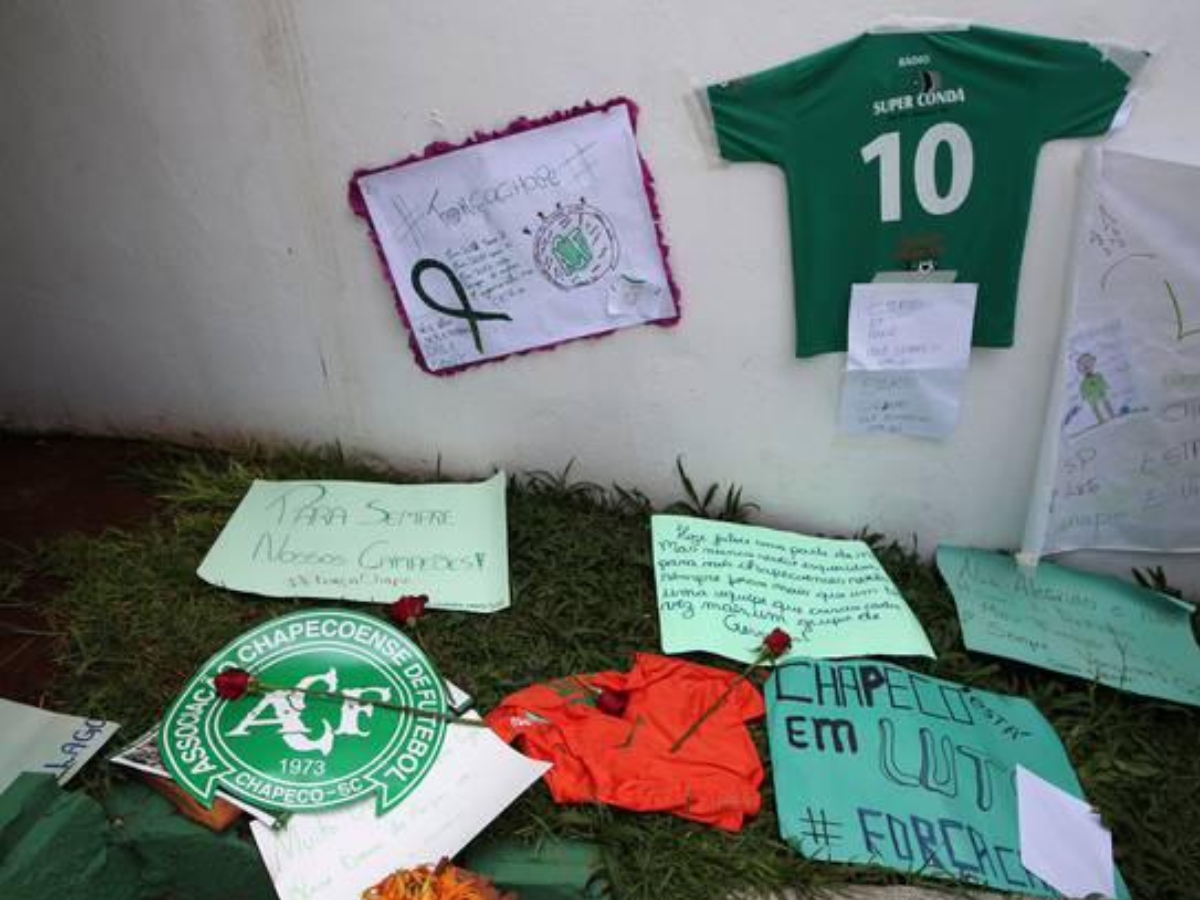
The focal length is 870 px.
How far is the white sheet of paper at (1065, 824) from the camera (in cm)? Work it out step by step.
Endpoints: (1017, 765), (1114, 899)
Actual size: about 37.2 cm
Apparent size = sqrt((1114 - 1017)^2 + (899 - 765)^2) = 165 px
Distance = focal length * actual size / apparent size = 870 * 37.2 / 165 = 196.1 cm
